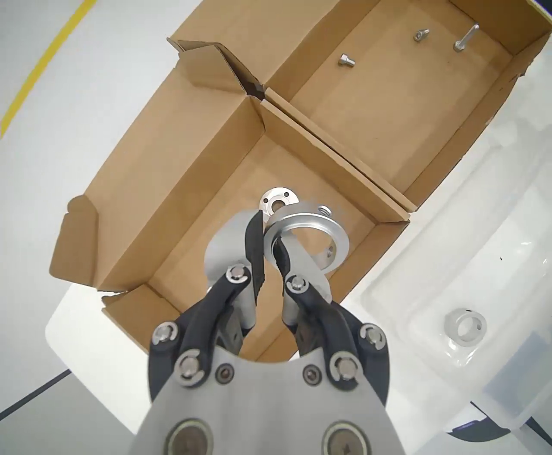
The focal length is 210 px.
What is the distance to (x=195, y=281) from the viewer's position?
30.5 cm

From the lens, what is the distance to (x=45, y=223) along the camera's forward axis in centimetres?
113.2

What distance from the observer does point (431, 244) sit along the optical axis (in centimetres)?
27.1

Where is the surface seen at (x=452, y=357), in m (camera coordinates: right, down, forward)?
(0.260, 0.181, 0.272)

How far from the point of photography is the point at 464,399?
0.274 metres

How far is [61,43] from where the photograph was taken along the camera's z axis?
1072mm

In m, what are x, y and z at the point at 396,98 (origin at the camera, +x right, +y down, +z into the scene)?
(0.175, -0.182, 0.272)

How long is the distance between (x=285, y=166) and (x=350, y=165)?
0.316 feet

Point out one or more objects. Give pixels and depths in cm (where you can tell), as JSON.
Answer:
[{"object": "flange", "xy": [278, 201]}, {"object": "large collar", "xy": [308, 235], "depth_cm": 28.6}]

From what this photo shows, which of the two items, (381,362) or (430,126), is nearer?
(381,362)

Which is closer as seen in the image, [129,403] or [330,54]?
[330,54]

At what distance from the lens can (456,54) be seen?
26.0 cm

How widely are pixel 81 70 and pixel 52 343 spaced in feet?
4.947

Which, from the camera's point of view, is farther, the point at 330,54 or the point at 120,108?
the point at 120,108

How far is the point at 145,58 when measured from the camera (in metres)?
1.041

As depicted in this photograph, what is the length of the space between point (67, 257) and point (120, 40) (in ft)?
4.783

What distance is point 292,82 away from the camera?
0.856 feet

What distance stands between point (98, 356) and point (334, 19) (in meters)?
0.605
